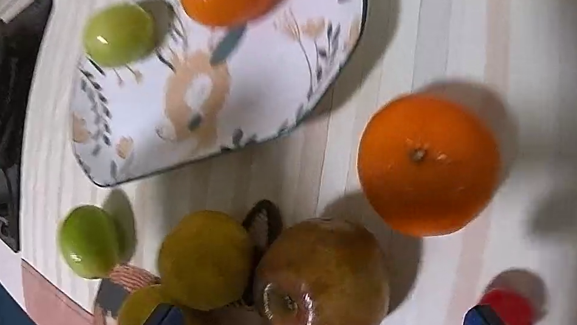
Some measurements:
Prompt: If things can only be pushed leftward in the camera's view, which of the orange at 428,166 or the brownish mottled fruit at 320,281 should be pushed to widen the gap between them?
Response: the brownish mottled fruit

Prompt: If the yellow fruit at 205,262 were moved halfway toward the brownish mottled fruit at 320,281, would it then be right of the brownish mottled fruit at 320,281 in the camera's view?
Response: no

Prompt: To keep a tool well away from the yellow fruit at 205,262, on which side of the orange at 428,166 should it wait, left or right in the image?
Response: right

